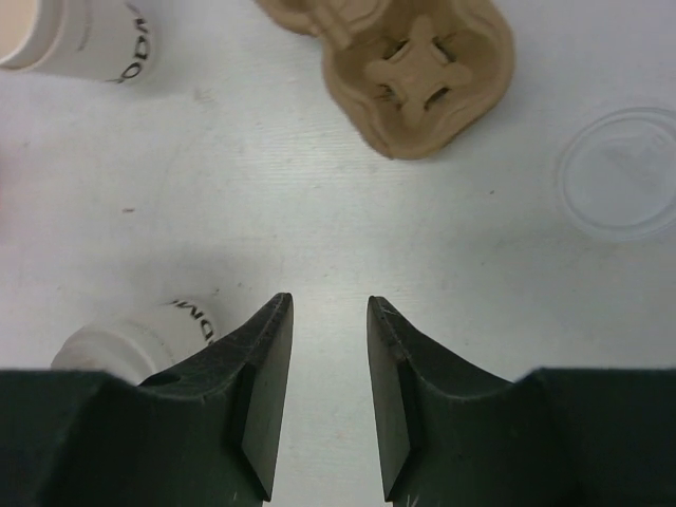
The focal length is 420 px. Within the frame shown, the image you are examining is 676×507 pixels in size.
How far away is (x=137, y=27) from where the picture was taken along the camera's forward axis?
1.055 ft

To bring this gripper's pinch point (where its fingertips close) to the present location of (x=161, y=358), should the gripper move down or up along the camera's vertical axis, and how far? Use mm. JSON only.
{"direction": "down", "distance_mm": 57}

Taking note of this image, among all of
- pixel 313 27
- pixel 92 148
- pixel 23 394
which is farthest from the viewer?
pixel 92 148

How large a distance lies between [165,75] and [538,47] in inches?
11.73

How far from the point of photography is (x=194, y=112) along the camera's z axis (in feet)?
1.17

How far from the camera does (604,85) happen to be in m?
0.29

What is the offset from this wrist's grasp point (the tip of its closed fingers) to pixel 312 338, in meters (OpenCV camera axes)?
(-0.019, 0.060, 0.228)

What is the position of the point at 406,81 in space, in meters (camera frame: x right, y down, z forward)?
(0.051, -0.123, 0.299)

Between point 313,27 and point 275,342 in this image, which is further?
point 313,27

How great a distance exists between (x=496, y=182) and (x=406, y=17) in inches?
5.33

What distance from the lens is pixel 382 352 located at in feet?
0.33

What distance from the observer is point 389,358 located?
91 millimetres

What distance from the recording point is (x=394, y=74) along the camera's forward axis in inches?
11.79

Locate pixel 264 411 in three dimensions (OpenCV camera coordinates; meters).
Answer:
(-0.016, 0.036, 0.093)

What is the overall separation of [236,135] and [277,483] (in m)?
0.34

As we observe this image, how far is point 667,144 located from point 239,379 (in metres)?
0.34

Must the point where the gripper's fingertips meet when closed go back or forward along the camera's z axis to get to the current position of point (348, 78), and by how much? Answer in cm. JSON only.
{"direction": "forward", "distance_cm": 12.8}

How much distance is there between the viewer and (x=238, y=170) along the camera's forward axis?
360 millimetres

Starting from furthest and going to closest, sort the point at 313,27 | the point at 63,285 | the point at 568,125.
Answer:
the point at 63,285 → the point at 568,125 → the point at 313,27

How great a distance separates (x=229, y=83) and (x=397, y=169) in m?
0.16

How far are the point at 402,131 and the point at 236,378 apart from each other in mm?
250

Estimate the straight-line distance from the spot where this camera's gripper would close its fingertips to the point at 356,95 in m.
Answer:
0.17

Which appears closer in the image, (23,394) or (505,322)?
(23,394)

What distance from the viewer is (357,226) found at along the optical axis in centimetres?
34.8

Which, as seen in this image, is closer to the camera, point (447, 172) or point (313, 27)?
point (313, 27)

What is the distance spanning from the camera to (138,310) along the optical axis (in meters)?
0.41

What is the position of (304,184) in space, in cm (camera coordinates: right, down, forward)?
(-2.6, -5.7, 35.0)
